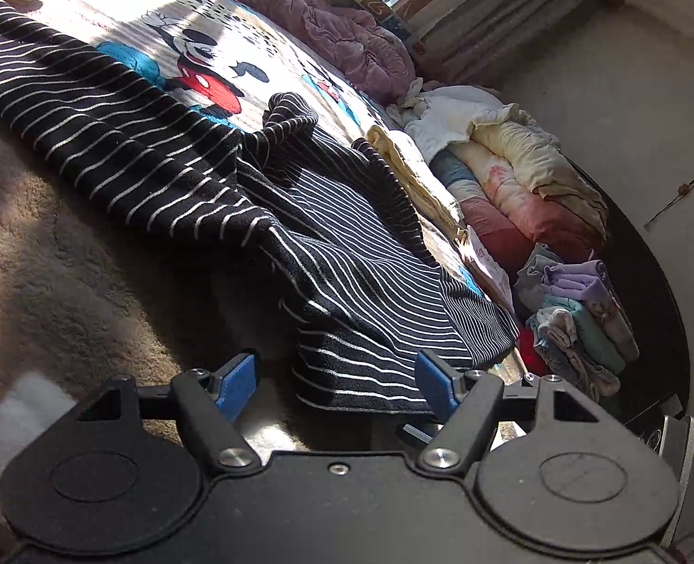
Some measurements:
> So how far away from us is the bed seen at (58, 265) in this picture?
About 107 mm
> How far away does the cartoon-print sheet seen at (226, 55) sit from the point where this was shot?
About 398 mm
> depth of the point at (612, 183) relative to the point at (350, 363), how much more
About 997 mm
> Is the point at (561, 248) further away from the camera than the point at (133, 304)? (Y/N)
Y
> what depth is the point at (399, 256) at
About 375 mm
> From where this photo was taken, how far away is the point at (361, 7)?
About 1327 mm
